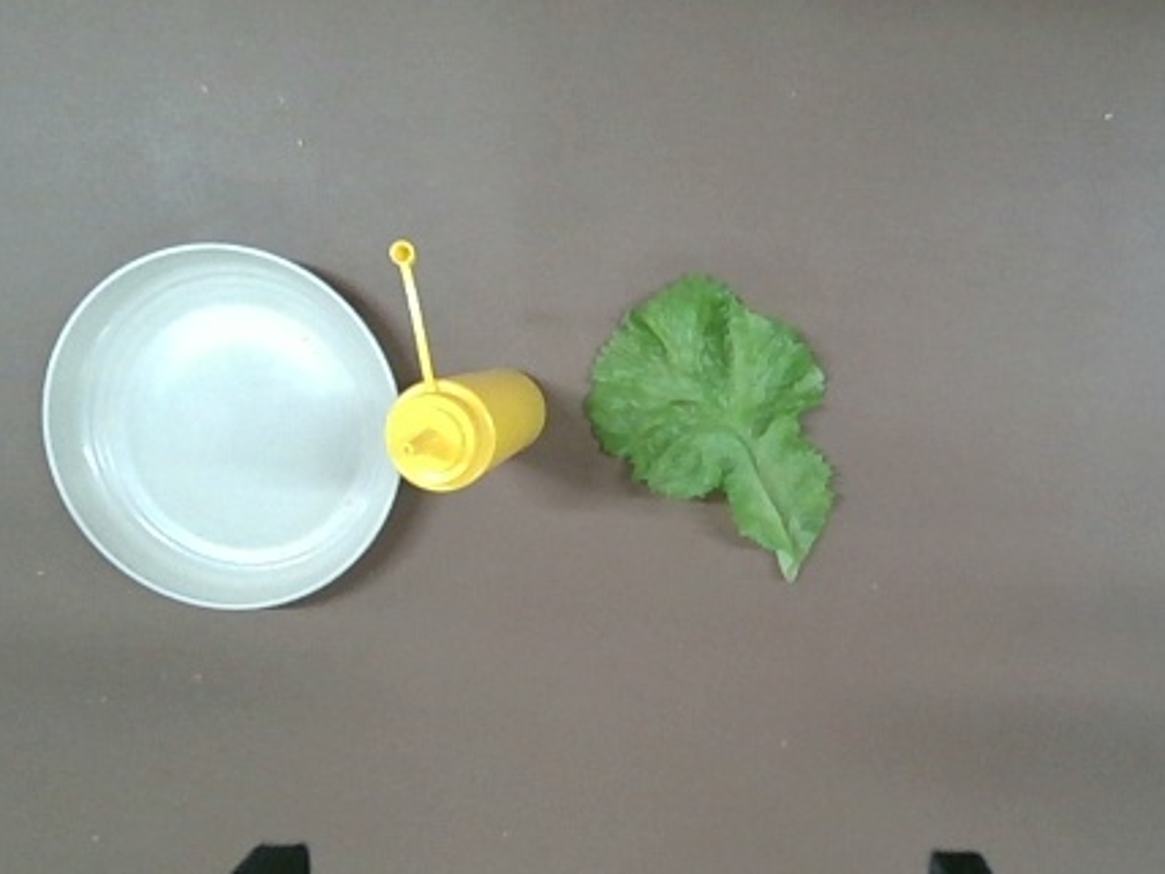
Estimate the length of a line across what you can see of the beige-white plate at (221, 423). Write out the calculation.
Actual span ≈ 19.9 cm
Edges: (220, 243), (220, 608)
Span in the image = 608 - 243 = 365 px
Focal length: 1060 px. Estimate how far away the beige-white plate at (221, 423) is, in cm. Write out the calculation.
Depth = focal length × actual span / span in the image = 1060 × 19.9 / 365 = 57.8 cm
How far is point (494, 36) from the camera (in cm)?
55.8
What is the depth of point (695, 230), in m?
0.570
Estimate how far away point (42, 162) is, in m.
0.574
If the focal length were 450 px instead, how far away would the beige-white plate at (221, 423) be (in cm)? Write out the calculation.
Depth = focal length × actual span / span in the image = 450 × 19.9 / 365 = 24.5 cm
